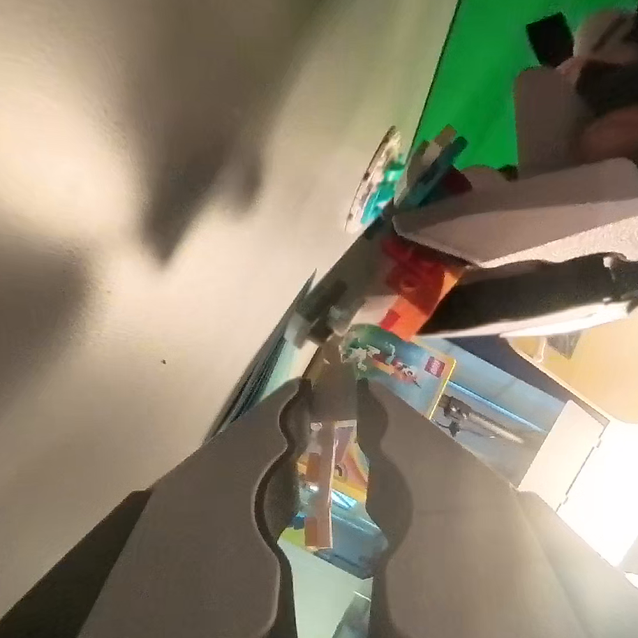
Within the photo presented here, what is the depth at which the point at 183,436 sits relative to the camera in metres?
0.212

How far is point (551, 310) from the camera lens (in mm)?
202

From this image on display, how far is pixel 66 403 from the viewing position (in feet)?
0.360

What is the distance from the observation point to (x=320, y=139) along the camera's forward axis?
0.686ft

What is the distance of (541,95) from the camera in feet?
0.592

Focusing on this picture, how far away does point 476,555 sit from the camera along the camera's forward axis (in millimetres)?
77

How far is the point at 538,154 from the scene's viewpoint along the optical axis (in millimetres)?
172
